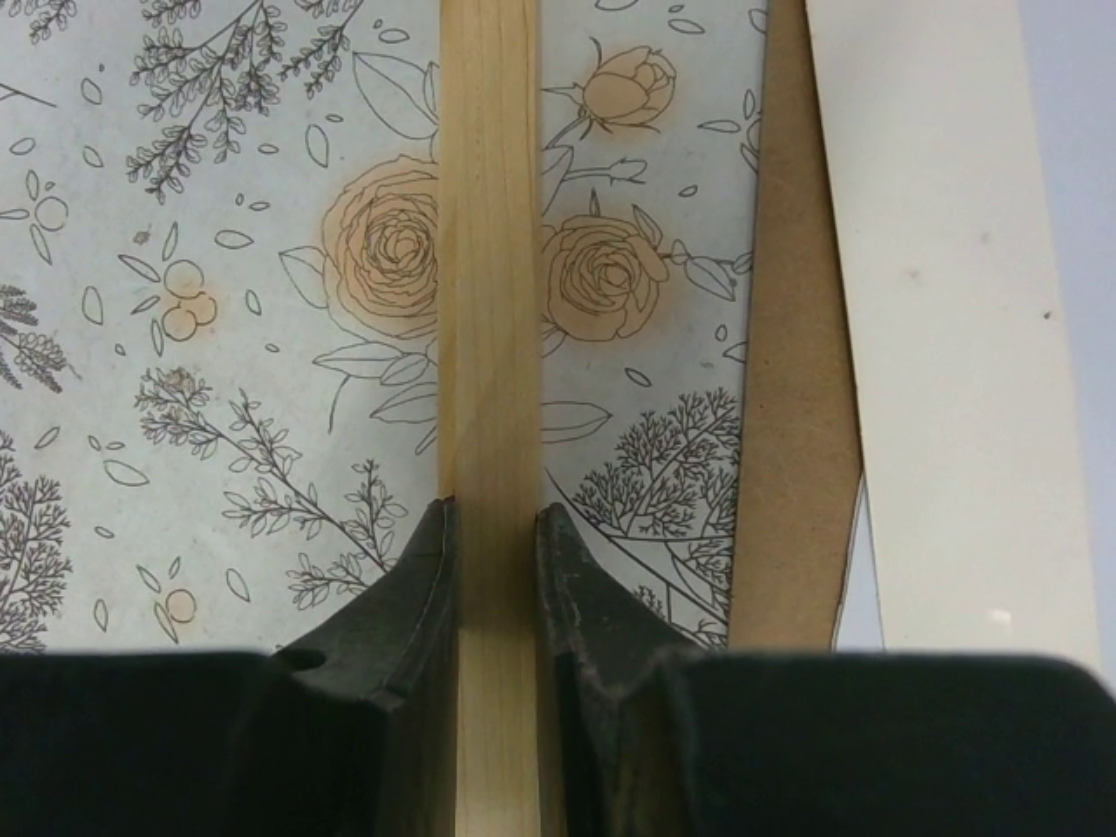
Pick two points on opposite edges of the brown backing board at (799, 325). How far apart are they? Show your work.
True size ≈ 1.8 cm
Edges: (750, 322), (846, 328)
Size in pixels = √((846 − 750)² + (328 − 322)²) = 96 px
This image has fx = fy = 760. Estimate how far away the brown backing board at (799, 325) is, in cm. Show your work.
Distance = focal length × true size / size in pixels = 760 × 1.8 / 96 = 14.2 cm
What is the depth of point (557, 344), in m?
0.156
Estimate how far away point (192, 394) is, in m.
0.166
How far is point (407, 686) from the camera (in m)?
0.062
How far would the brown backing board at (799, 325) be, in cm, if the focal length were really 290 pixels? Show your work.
Distance = focal length × true size / size in pixels = 290 × 1.8 / 96 = 5.4 cm
